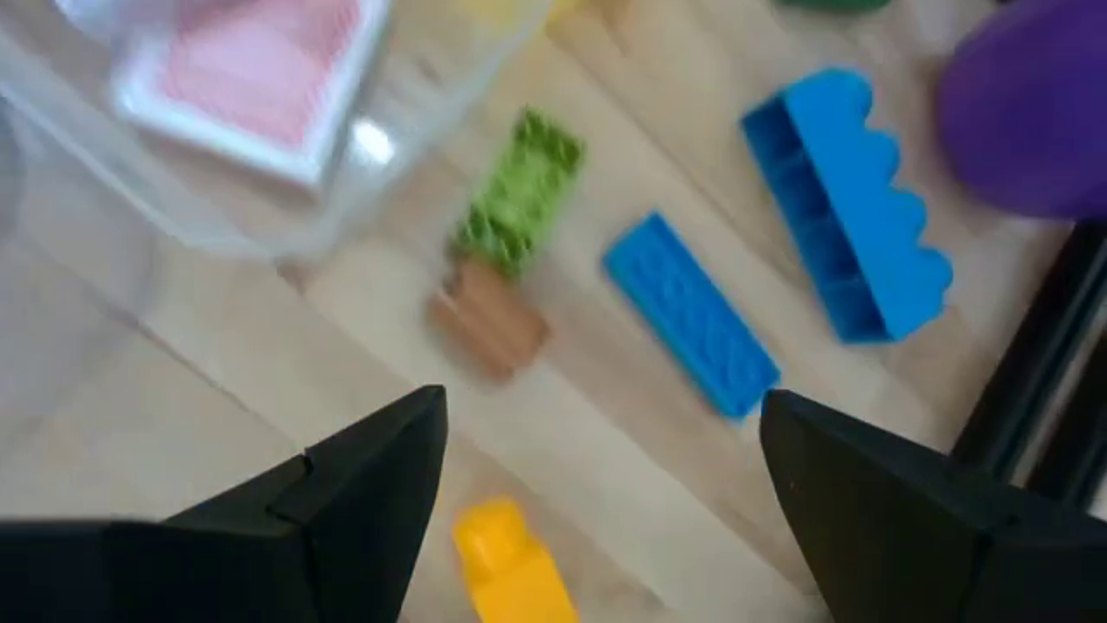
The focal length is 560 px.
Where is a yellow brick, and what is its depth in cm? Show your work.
Position in the image: (511, 561)
Opposite edges: (466, 589), (549, 553)
Size in pixels = √((549 − 466)² + (589 − 553)²) = 90 px
Actual size ≈ 3.2 cm
Distance from the camera = focal length × actual size / size in pixels = 560 × 3.2 / 90 = 19.9 cm
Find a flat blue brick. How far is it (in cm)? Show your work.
Position in the image: (689, 314)
Opposite edges: (662, 342), (722, 295)
Size in pixels = √((722 − 662)² + (342 − 295)²) = 76 px
Actual size ≈ 3.5 cm
Distance from the camera = focal length × actual size / size in pixels = 560 × 3.5 / 76 = 25.8 cm
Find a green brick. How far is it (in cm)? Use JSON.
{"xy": [516, 194], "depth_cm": 22.3}
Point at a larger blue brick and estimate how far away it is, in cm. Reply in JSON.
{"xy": [846, 198], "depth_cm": 25.9}
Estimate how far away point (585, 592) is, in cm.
23.9
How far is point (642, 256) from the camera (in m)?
0.247
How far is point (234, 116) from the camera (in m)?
0.192
